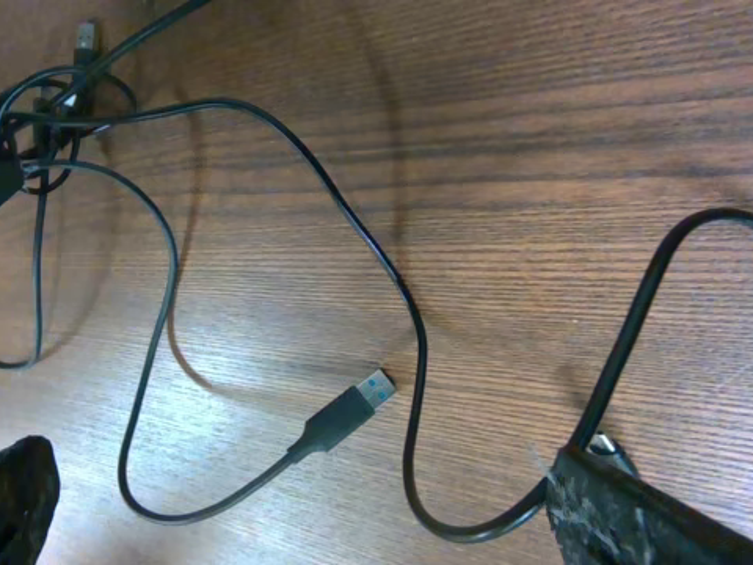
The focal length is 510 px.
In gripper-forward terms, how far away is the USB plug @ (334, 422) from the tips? about 10 cm
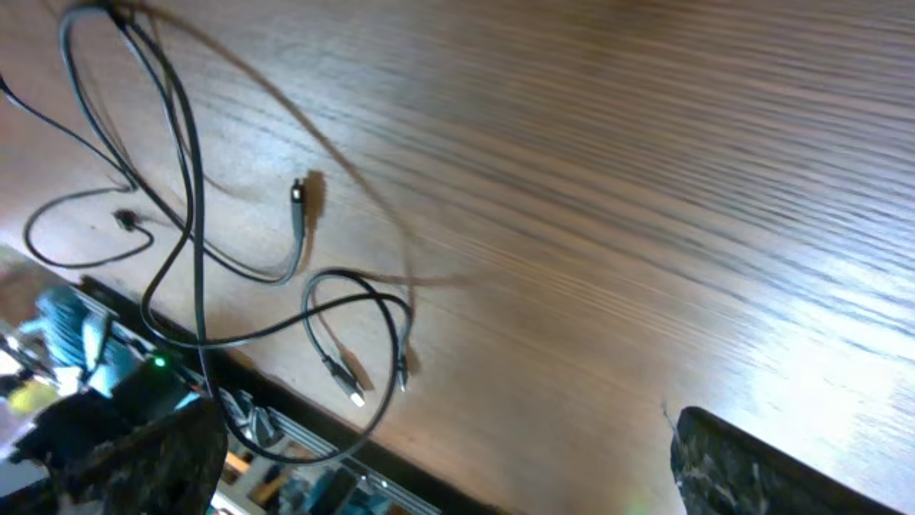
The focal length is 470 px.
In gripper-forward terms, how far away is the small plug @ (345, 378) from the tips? about 22 cm
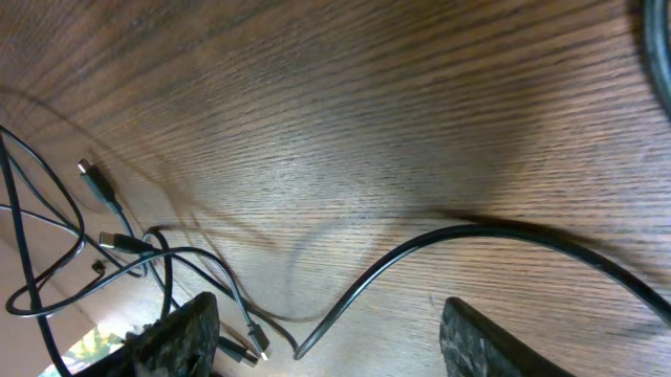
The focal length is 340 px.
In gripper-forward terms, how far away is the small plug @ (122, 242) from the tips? about 9 cm
